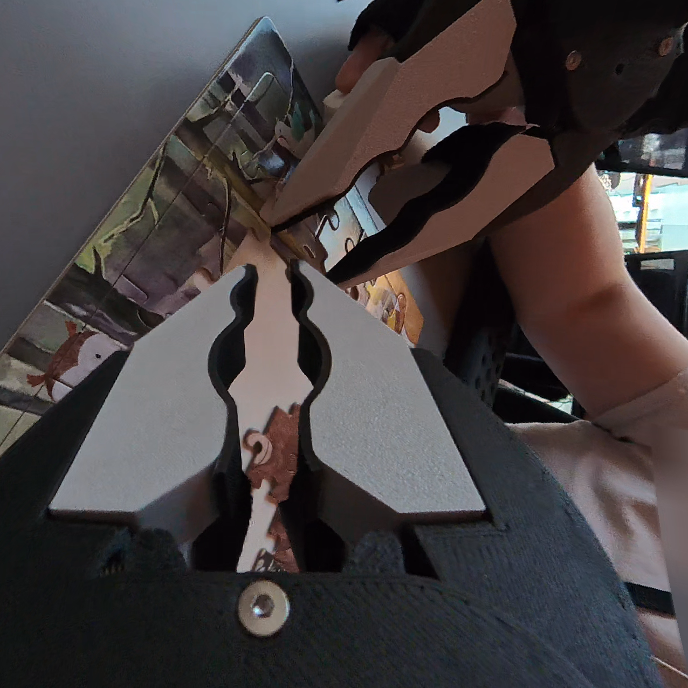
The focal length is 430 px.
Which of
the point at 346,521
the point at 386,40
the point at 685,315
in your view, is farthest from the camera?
the point at 685,315

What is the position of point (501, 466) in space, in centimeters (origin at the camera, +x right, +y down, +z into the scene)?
(2.4, 1.9, 7.7)

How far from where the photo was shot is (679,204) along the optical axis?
17.293ft

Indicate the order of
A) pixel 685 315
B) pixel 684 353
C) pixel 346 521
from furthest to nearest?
pixel 685 315 > pixel 684 353 > pixel 346 521

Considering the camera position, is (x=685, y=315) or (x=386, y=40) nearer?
(x=386, y=40)

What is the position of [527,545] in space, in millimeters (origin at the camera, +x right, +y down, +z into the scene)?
(24, 27, 67)

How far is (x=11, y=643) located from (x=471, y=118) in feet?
0.758

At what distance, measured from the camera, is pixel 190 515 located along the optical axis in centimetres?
6.9

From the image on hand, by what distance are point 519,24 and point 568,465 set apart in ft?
1.285

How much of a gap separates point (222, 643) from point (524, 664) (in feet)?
0.105

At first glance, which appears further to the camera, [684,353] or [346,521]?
[684,353]

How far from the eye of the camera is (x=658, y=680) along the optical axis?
0.058 metres

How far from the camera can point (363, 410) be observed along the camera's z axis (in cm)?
8.4

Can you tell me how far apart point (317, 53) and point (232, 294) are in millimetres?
137

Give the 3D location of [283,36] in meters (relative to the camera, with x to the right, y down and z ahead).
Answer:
(-0.026, -0.125, 0.162)

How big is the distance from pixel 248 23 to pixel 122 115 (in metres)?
0.069

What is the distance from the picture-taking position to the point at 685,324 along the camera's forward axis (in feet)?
5.028

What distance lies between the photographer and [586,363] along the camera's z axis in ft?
1.386

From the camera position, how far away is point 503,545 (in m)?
0.067

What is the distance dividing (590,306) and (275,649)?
0.413m

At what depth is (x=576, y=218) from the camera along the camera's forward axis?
35.7 cm

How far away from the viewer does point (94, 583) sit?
0.051 meters
